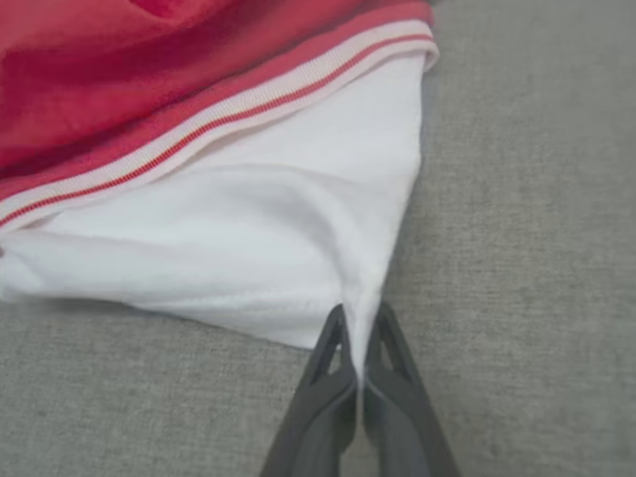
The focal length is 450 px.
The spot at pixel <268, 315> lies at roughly 10.8cm from the camera.
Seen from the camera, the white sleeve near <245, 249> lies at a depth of 11.5cm.
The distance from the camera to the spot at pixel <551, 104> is 12.4cm.
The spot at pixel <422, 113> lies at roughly 13.5cm from the camera.
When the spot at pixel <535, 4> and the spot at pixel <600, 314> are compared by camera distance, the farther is the spot at pixel <535, 4>.
